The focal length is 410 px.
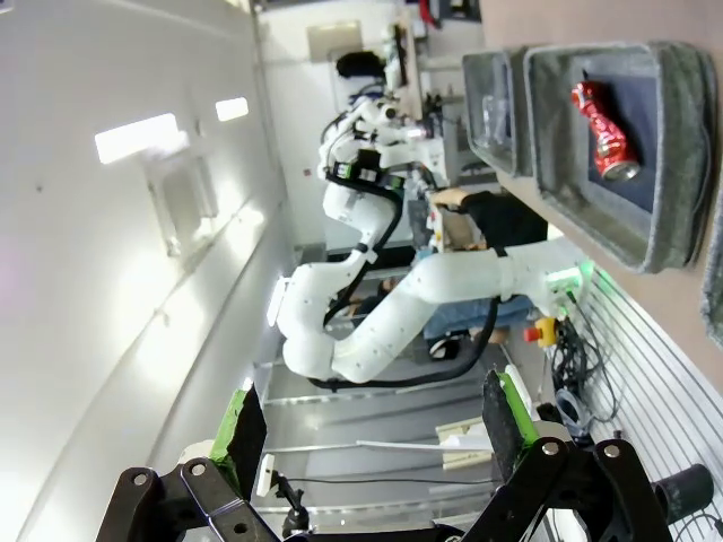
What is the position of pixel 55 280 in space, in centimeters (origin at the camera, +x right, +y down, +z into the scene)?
(-139.9, -0.7, 155.4)

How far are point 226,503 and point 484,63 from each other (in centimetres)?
92.2

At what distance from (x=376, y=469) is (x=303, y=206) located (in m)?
3.685

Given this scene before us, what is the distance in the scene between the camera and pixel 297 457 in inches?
135.18

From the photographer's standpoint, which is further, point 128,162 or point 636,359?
point 128,162

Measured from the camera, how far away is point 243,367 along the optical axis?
3.613 m

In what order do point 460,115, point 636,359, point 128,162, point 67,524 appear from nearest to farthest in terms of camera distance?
point 636,359
point 67,524
point 460,115
point 128,162

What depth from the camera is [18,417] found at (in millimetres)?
1190

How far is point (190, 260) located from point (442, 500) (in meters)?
2.772

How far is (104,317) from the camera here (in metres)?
1.900

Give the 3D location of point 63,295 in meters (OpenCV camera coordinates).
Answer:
(-1.385, 0.062, 1.599)

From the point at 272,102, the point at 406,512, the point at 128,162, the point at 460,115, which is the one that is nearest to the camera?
the point at 460,115

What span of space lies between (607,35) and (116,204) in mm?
2415

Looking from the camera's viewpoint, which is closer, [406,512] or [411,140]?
[411,140]

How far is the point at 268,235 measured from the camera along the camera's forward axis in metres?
4.800

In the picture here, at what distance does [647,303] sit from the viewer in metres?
0.421

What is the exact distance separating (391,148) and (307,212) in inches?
143.54

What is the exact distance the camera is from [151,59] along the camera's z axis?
2452 mm

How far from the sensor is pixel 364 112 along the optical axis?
2237mm

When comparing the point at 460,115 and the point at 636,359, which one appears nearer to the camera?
the point at 636,359

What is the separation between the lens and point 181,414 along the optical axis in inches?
98.09

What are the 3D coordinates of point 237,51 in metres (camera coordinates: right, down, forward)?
(-1.415, -2.720, 4.202)

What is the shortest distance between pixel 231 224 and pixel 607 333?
354.2 cm
